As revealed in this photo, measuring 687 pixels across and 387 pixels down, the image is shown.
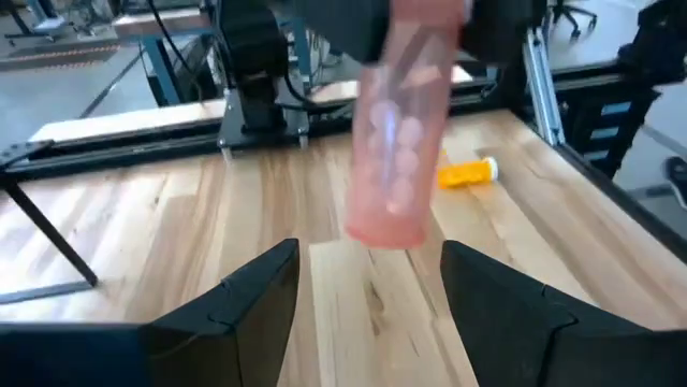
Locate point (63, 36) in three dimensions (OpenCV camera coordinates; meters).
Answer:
(-3.550, -2.018, 4.333)

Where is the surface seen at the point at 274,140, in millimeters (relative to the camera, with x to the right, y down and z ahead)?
(-97, -76, 473)

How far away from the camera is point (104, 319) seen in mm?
296

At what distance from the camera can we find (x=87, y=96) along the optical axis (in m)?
2.95

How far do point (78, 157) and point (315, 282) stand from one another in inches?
16.00

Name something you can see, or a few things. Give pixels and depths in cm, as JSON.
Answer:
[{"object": "bottle", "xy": [396, 140], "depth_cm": 8.6}]

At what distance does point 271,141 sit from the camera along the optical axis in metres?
0.47

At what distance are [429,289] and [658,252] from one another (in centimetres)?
20.4

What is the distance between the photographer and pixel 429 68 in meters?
0.08

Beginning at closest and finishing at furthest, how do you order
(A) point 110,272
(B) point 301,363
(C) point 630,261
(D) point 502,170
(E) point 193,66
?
(B) point 301,363 → (C) point 630,261 → (A) point 110,272 → (D) point 502,170 → (E) point 193,66

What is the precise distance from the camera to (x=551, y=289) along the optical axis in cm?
7.3

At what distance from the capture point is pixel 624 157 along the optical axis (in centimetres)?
58.6

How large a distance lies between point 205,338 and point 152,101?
3.17 m

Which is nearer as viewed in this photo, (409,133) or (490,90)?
(409,133)

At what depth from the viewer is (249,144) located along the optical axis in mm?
468

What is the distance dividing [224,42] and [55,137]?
0.39 meters

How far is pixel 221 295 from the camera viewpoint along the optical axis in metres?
0.07

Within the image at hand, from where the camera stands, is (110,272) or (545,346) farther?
(110,272)
